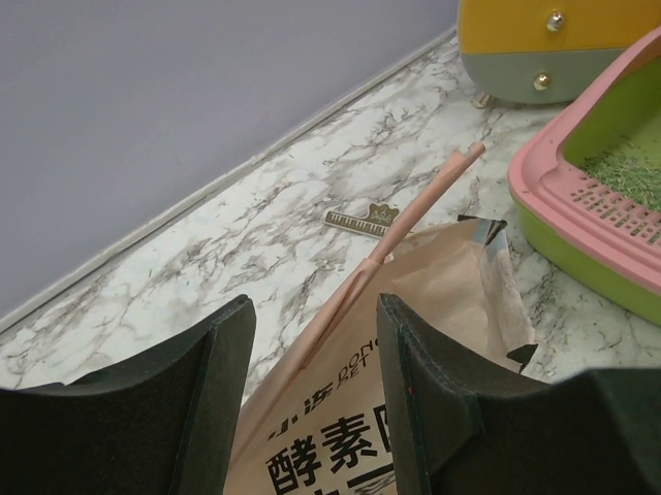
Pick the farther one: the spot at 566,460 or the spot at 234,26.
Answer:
the spot at 234,26
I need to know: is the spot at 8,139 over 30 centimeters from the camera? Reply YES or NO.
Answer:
YES
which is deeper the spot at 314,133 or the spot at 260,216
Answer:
the spot at 314,133
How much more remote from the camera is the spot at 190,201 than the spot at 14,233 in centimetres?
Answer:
around 11.6 centimeters
